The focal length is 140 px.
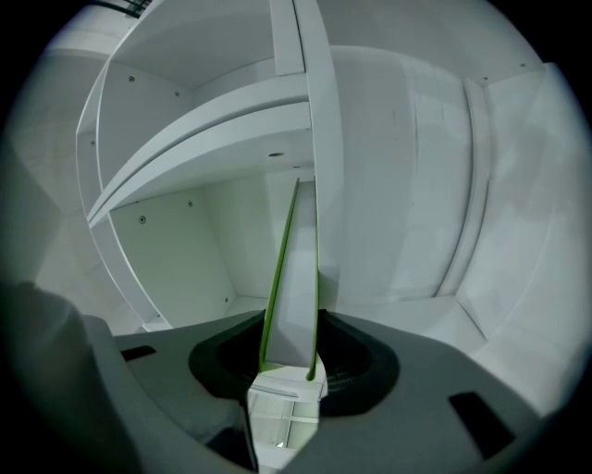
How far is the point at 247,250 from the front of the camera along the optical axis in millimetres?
385

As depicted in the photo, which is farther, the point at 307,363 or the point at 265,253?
the point at 265,253

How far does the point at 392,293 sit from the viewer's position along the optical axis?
38.5cm

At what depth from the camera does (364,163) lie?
261mm

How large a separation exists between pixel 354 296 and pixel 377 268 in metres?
0.121

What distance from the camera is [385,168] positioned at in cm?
25.8

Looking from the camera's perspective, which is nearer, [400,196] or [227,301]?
[400,196]

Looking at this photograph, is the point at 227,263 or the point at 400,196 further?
the point at 227,263

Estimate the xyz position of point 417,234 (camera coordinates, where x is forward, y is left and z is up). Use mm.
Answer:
(300, -320, 7)

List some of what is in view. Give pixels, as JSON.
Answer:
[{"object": "book", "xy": [291, 288]}]

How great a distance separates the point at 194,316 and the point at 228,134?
40.4 cm

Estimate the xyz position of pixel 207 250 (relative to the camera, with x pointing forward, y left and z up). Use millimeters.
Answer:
(353, 247, -37)

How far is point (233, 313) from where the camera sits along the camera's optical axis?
40.0 cm

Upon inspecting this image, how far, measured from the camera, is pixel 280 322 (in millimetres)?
81

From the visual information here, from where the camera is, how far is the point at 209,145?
6.6 cm

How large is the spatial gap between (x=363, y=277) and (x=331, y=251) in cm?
33.9

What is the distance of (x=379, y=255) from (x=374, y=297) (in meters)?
0.160

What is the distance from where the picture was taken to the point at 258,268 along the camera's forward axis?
0.406 metres
